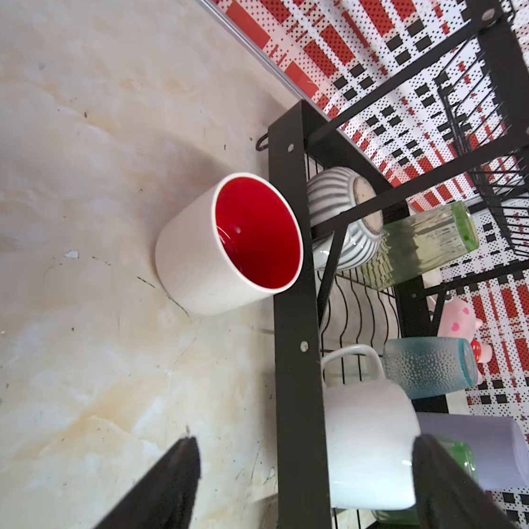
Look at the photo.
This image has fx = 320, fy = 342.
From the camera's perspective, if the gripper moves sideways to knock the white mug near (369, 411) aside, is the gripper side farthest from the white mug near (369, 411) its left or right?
left

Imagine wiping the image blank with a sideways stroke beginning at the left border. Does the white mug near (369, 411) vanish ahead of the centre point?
no

